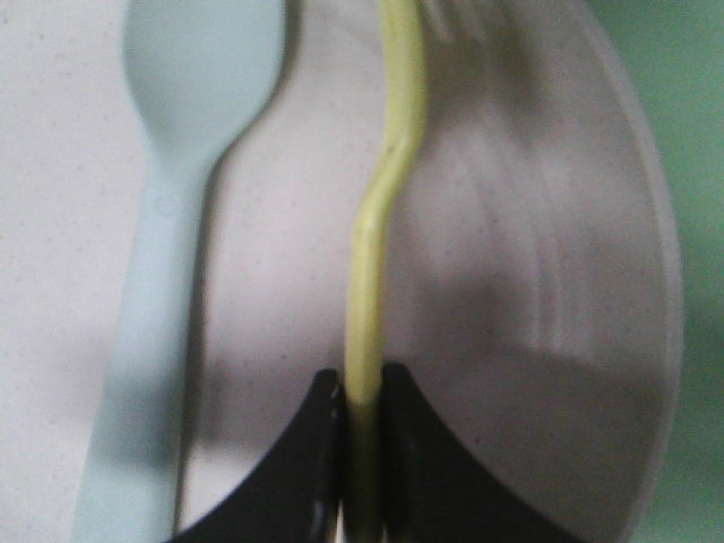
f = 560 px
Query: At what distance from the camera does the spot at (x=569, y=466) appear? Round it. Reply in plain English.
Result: In this image, the depth of the spot at (x=569, y=466) is roughly 4 in.
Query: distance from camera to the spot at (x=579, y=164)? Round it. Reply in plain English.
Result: In camera coordinates, the spot at (x=579, y=164) has a depth of 4 in.
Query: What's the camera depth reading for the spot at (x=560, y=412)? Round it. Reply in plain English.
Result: The estimated depth of the spot at (x=560, y=412) from the camera is 4 in.
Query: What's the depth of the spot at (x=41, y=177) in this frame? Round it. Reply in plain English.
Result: The distance from the camera to the spot at (x=41, y=177) comes out to 5 in.
